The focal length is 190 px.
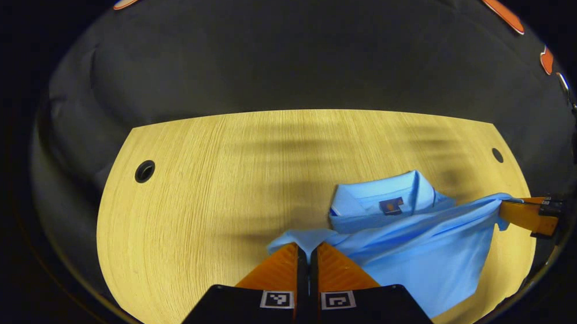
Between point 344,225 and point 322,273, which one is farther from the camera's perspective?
point 344,225

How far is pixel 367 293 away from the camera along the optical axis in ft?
0.19

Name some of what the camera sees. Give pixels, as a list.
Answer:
- light blue short-sleeved polo shirt (400, 239)
- small dark label (391, 205)
- pale wooden table (209, 193)

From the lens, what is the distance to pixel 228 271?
0.689 ft

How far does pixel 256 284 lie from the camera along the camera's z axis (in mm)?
81

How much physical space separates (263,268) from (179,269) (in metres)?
0.23

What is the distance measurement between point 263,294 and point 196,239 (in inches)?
8.97

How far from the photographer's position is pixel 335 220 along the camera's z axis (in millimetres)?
238

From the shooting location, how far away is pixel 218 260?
220 mm

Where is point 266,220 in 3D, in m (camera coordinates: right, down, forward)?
(-0.033, 0.096, 0.255)

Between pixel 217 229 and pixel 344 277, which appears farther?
pixel 217 229

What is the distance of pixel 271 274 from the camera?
3.64 inches

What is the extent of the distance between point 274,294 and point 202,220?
0.23 m

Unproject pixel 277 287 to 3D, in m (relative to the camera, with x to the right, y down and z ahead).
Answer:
(-0.008, 0.076, 0.078)

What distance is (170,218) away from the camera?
26.2 centimetres

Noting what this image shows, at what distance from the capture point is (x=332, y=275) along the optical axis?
8.8 cm

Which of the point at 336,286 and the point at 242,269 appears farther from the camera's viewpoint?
the point at 242,269

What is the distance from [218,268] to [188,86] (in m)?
0.35
